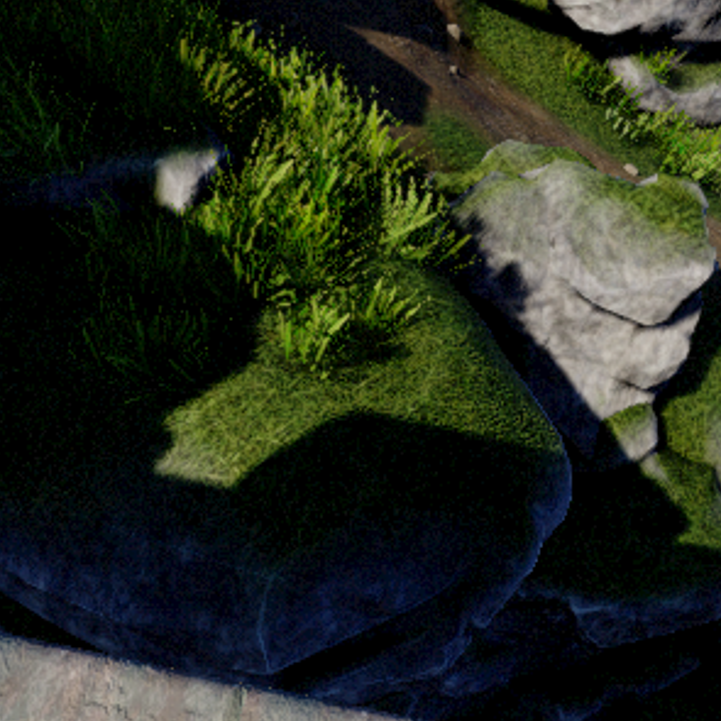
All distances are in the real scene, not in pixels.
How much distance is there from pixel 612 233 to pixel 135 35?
18.1 ft

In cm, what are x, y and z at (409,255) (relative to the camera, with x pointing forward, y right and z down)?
(783, 45, -92)

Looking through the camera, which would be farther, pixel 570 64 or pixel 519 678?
pixel 570 64

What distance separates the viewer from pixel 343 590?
5375 millimetres

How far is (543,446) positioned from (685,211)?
14.2ft

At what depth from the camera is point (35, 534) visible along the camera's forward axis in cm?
564

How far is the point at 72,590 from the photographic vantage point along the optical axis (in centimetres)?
554

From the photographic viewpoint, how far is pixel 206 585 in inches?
207

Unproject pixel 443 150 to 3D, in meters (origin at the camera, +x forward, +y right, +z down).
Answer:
(12.22, 1.17, -2.90)

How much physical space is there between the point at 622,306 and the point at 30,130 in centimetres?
652

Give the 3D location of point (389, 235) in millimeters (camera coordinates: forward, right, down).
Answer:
(7740, 258, -1091)

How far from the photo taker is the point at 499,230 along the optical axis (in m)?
9.94

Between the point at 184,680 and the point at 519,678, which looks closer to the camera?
the point at 184,680

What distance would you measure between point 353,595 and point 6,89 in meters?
5.18

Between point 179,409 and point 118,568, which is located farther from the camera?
point 179,409

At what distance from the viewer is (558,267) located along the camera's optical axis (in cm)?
964

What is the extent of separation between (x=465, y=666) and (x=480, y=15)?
40.4 feet

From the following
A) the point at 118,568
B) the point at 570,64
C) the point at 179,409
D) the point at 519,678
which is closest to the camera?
the point at 118,568

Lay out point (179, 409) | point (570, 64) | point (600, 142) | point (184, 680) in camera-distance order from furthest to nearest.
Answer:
point (570, 64), point (600, 142), point (179, 409), point (184, 680)

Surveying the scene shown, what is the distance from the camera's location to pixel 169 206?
715 cm

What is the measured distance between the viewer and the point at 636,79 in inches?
662

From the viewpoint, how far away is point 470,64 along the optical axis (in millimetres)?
15432

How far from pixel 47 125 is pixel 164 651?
4379 mm
